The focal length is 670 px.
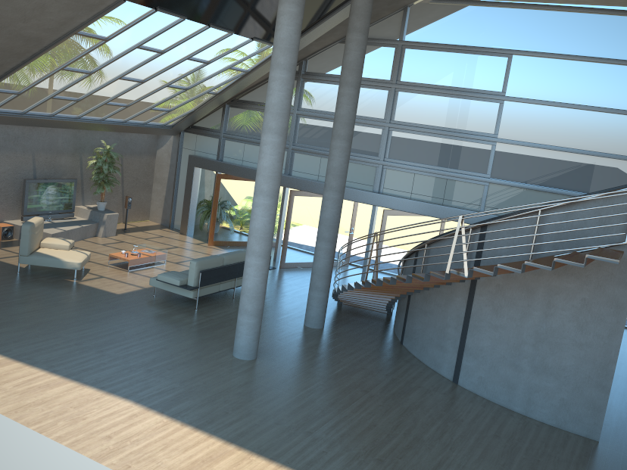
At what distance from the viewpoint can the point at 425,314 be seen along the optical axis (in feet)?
37.3

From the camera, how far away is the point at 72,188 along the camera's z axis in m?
17.0

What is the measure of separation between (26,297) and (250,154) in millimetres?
7615

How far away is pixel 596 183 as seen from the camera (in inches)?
550

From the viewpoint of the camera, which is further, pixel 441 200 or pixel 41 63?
pixel 441 200

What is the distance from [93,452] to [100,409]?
1.01m

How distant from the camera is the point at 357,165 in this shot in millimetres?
16005

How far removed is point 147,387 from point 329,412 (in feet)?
7.92

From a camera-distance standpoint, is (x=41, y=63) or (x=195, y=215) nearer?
(x=41, y=63)

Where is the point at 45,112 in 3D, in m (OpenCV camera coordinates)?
(-5.92, -2.71, 14.63)

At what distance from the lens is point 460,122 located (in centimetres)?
1482

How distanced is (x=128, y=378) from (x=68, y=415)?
1305 millimetres

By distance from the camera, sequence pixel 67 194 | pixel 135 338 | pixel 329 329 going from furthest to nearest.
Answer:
pixel 67 194 → pixel 329 329 → pixel 135 338

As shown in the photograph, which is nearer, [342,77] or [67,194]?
[342,77]

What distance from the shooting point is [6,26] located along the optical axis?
34.4 feet

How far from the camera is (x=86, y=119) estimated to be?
623 inches

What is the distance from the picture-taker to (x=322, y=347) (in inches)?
449

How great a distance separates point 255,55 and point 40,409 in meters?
9.72

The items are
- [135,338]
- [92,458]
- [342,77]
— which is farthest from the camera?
[342,77]

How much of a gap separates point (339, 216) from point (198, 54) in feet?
16.1

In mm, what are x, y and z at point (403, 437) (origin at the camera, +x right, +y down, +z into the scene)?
(1138, 2545, 8533)

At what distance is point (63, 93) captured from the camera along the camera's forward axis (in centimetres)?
1388

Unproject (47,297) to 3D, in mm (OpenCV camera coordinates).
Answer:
(-4722, 1115, 11824)
